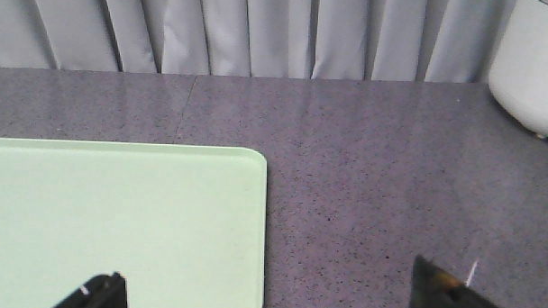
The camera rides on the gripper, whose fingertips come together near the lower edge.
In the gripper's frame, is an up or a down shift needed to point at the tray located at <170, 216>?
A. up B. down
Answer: B
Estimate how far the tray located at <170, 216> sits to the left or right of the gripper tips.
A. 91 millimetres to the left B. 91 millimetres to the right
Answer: A
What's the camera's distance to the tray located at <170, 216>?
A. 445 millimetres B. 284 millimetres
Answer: A
